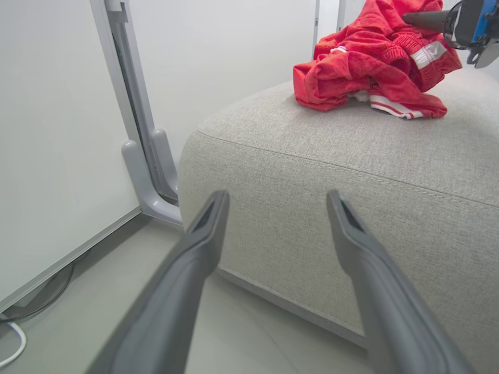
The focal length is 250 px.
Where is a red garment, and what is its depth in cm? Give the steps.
Location: (388, 58)
Edge pixels: (314, 59), (458, 59)
Apparent span = 458 - 314 = 144 px
Actual span: about 17.4 cm
Distance = focal length * actual span / apparent span = 250 * 17.4 / 144 = 30.2 cm
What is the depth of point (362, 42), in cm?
31.5
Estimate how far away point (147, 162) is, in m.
0.621
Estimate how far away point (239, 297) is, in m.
0.510
